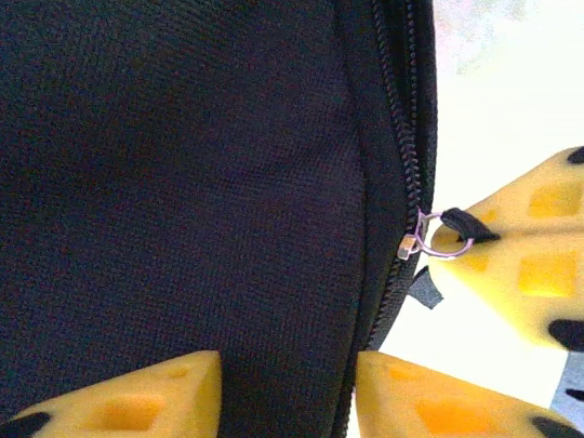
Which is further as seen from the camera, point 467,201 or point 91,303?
point 467,201

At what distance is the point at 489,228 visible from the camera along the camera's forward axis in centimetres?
9.7

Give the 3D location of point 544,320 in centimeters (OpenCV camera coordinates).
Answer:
(4.6, 1.9, 7.8)

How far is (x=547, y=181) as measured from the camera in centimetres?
9.5

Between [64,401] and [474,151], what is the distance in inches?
6.81

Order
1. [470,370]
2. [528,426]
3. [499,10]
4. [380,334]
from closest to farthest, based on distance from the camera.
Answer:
[528,426] → [380,334] → [499,10] → [470,370]

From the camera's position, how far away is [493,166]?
0.188 metres

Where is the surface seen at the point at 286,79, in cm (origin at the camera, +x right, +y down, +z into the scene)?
(-0.2, -3.6, 11.0)

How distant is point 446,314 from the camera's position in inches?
7.54

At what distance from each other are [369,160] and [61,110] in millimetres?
74

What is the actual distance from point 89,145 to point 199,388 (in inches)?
2.44

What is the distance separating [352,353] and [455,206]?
10.4 centimetres

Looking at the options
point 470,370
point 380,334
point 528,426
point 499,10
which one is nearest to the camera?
point 528,426

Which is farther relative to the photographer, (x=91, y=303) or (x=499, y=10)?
(x=499, y=10)

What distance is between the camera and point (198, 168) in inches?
4.19

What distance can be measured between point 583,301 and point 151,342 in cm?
8.9

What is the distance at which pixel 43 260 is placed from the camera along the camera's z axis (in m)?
0.100

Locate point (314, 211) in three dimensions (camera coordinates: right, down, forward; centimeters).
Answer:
(0.5, -0.2, 10.2)

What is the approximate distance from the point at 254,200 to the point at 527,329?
0.211 feet

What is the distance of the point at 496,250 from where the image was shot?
92 millimetres

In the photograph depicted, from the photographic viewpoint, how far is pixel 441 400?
7.1 cm

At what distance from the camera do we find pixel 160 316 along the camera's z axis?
0.101 meters

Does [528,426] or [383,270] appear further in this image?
[383,270]
